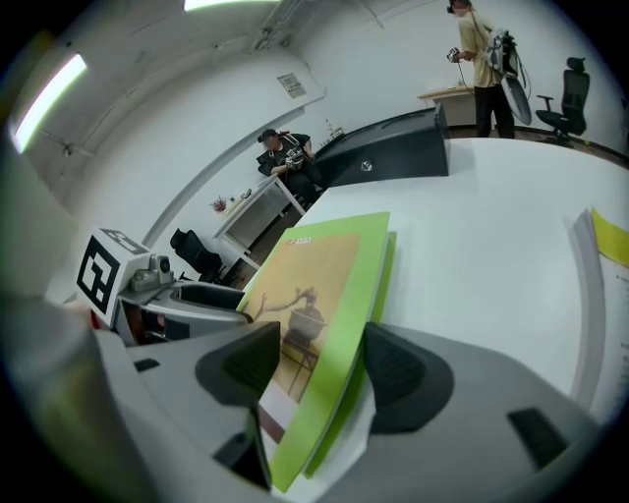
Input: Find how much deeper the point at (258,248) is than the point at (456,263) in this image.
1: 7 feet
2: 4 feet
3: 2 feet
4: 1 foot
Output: 1
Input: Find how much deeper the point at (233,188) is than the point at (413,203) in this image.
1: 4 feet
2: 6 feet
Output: 2
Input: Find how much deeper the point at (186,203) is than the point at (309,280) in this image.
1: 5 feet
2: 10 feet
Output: 1
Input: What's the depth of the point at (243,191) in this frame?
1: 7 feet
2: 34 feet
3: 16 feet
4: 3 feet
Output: 1
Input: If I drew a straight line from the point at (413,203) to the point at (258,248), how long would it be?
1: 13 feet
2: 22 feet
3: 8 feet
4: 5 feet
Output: 3
